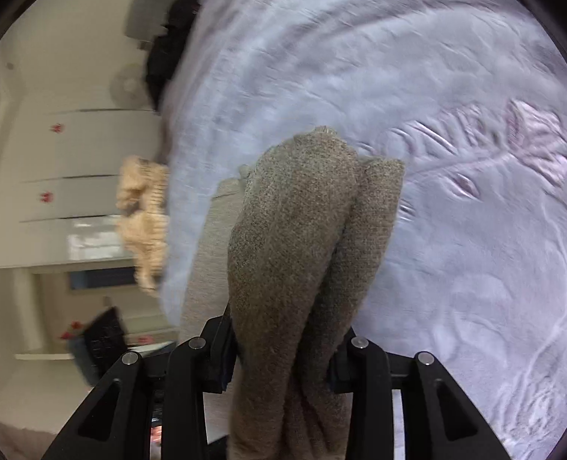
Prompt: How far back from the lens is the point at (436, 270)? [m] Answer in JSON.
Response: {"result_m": 0.079}

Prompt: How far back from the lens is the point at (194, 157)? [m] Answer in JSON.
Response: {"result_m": 0.382}

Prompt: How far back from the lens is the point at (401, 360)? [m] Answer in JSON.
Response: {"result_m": 0.067}

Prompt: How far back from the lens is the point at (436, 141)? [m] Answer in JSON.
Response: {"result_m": 0.074}

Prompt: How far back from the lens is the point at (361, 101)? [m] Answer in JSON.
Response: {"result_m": 0.103}

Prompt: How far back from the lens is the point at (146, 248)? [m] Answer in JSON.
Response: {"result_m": 0.738}

